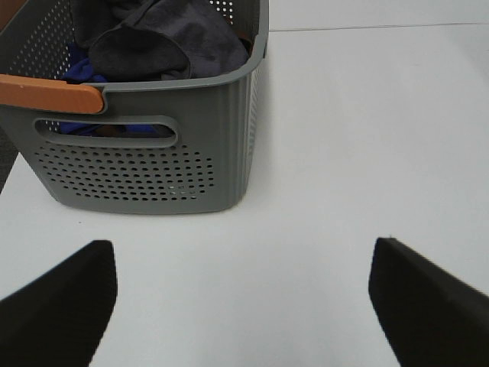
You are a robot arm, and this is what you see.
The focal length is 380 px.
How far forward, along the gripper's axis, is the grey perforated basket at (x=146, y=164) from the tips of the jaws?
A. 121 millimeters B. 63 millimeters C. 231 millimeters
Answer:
C. 231 millimeters
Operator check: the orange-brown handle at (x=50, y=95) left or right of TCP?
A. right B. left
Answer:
B. left
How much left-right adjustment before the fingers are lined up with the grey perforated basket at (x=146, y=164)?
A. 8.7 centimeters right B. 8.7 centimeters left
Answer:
B. 8.7 centimeters left
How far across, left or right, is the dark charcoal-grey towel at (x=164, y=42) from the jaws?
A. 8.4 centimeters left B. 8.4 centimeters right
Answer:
A. 8.4 centimeters left
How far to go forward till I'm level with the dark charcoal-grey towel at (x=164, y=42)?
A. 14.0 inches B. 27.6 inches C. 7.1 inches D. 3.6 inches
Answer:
A. 14.0 inches
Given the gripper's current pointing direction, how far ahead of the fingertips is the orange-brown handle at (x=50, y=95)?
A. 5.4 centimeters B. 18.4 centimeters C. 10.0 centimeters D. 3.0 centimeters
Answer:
B. 18.4 centimeters
